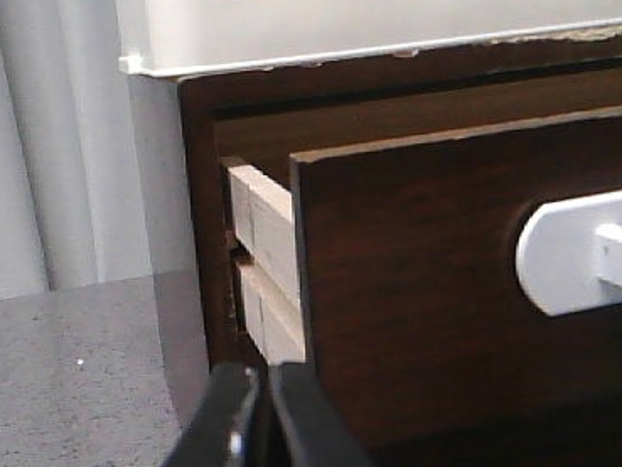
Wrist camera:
As far as I can tell, pixel <317, 112> is 30.0 cm from the camera.
As far as I can tell, pixel <91, 189> is 82.5 cm from the camera.
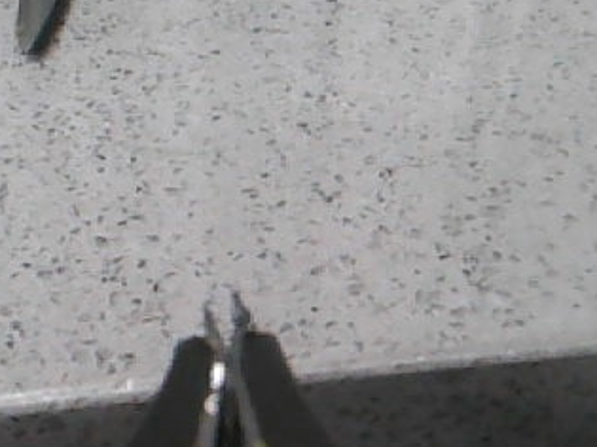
As far as I can tell, pixel <122, 362> is 16.9 cm from the camera.
As far as I can tell, pixel <489, 82> is 24.2 cm from the camera.
